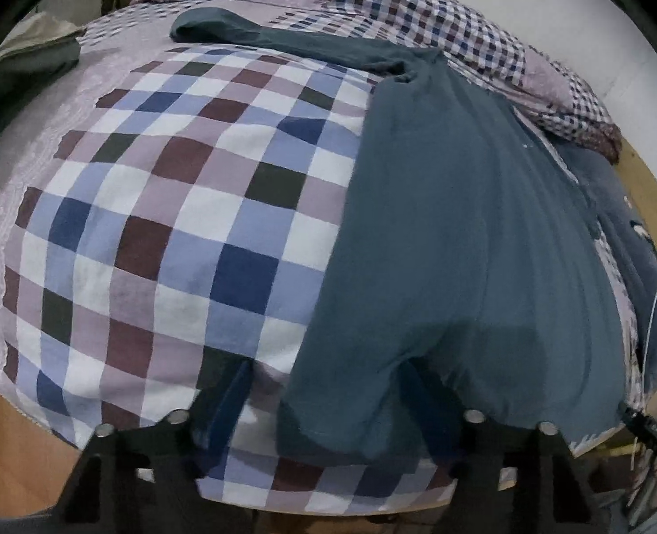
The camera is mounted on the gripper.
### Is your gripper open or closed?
Your gripper is open, with its two fingers spread apart.

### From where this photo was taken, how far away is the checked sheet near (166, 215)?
About 9.6 centimetres

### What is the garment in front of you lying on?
It is lying on a checked cloth.

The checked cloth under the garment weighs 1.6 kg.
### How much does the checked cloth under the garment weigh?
The checked cloth weighs 1.6 kg.

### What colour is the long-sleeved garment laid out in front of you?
It is a muted teal, or blue-green.

